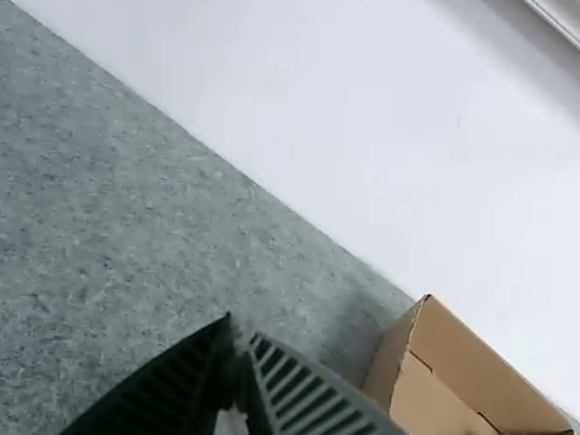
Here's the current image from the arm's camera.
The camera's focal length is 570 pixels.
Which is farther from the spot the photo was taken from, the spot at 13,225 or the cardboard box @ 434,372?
the cardboard box @ 434,372

